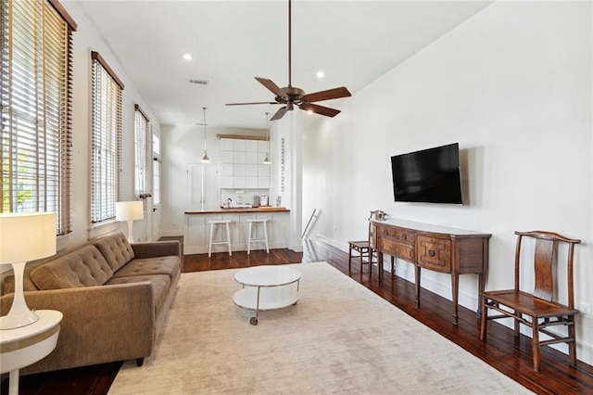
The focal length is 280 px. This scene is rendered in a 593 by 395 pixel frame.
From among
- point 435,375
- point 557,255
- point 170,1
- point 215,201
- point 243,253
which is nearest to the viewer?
point 435,375

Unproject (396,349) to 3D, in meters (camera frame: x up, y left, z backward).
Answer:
(-1.24, -0.82, -2.33)

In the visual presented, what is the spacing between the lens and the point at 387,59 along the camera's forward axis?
4.14 metres

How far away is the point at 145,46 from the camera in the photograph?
3801mm

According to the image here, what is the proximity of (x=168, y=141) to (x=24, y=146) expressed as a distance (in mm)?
6727

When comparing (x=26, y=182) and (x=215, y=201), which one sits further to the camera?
(x=215, y=201)

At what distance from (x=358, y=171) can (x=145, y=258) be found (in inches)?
150

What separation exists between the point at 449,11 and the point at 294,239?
187 inches

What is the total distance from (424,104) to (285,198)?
13.4 feet

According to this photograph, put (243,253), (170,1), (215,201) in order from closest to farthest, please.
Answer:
(170,1) < (243,253) < (215,201)

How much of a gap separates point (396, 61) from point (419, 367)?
12.9 ft

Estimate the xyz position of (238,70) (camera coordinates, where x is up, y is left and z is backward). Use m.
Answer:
(2.01, 0.92, -4.53)

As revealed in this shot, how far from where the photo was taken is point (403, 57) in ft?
13.3

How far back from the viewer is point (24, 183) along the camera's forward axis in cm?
207

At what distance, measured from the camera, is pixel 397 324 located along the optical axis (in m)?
2.76

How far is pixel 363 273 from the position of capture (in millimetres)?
4492

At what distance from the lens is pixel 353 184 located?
5.60 meters

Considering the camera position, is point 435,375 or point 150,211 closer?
point 435,375

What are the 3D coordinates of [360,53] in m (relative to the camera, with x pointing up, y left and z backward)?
(1.99, -0.89, -3.94)

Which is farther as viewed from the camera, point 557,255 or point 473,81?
point 473,81

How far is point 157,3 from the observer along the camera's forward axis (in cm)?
293

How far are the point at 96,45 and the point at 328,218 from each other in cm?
523

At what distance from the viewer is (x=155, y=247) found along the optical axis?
12.4 feet
